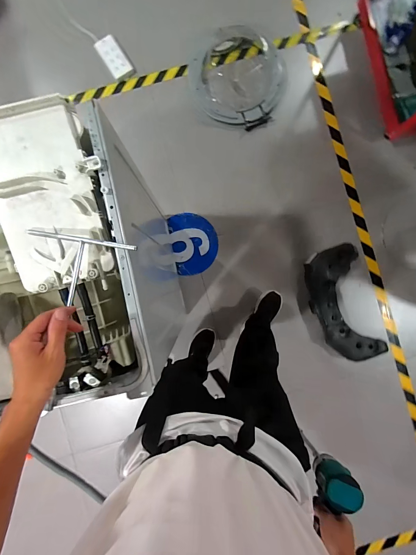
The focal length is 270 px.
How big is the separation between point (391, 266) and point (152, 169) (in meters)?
1.16

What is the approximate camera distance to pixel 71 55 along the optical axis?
1211 millimetres

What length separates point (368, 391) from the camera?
129.5cm

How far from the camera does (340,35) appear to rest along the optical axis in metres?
1.23

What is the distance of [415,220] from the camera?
126.0 cm

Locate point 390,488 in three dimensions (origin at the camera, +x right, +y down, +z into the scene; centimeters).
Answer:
(84.2, 97.2, 123.2)

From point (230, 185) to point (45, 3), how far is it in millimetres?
1147

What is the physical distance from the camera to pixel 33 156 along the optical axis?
0.44 meters

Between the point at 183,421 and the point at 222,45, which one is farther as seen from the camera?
the point at 222,45

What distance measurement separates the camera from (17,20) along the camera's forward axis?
1.17 m

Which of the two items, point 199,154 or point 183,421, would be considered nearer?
point 183,421

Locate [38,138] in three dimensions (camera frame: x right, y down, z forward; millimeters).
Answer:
(-278, -227, 438)

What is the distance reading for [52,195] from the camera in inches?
17.40

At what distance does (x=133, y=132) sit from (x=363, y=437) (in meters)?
1.77

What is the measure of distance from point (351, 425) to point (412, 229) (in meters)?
1.00

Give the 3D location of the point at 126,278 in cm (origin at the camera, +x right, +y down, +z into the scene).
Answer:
(-13.7, 0.2, 44.8)

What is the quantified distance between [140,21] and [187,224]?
1.08 m

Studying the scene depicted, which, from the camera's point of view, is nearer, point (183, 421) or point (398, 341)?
point (183, 421)

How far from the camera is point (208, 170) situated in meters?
1.25

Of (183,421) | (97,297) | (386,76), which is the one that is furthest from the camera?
(386,76)

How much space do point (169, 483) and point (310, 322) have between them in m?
1.06

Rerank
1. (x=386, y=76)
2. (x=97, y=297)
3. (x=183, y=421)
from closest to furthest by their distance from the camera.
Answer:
(x=183, y=421), (x=97, y=297), (x=386, y=76)

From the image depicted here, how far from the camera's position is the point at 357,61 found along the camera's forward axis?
1232 millimetres
